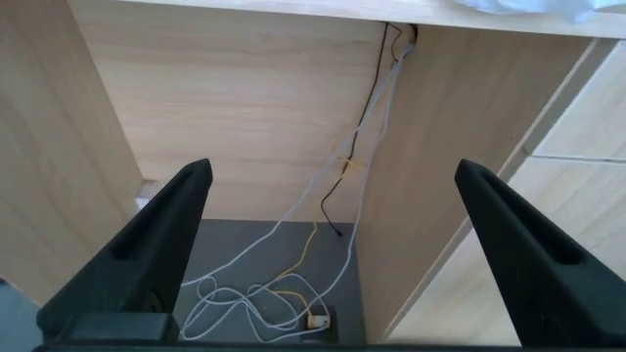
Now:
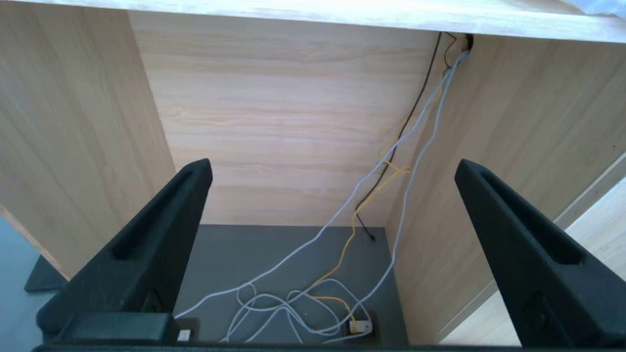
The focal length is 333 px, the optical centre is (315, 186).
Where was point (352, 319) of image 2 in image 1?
[309, 313]
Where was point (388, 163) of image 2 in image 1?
[346, 158]
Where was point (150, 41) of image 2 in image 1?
[95, 31]
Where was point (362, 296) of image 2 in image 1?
[321, 291]
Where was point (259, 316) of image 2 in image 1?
[217, 309]
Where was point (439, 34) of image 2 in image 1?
[386, 26]
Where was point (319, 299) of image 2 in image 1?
[279, 294]
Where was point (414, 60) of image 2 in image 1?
[363, 53]
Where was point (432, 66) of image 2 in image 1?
[381, 58]
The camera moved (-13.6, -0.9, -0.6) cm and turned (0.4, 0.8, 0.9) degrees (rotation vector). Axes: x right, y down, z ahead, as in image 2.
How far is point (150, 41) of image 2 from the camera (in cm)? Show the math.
In image 1: (95, 31)
Lens distortion: small
Corrected for the turn = (95, 31) rotated by (-0.4, -0.8, -0.9) degrees = (87, 36)
Disparity in x = 87 − 150 = -63 px
Pixels from centre = 87 − 315 = -228 px
Depth = (focal length × move right − pixels from centre × move ahead) / disparity = (333 × (-13.6) − (-228) × (-0.6)) / (-63) = (-4528.8 − 136.8) / (-63) = -4665.6 / (-63) = 74.1 cm
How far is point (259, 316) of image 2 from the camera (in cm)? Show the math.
In image 1: (217, 309)
Lens distortion: small
Corrected for the turn = (217, 309) rotated by (-0.4, -0.8, -0.9) degrees = (214, 314)
Disparity in x = 214 − 259 = -45 px
Pixels from centre = 214 − 315 = -101 px
Depth = (focal length × move right − pixels from centre × move ahead) / disparity = (333 × (-13.6) − (-101) × (-0.6)) / (-45) = (-4528.8 − 60.6) / (-45) = -4589.4 / (-45) = 102.0 cm
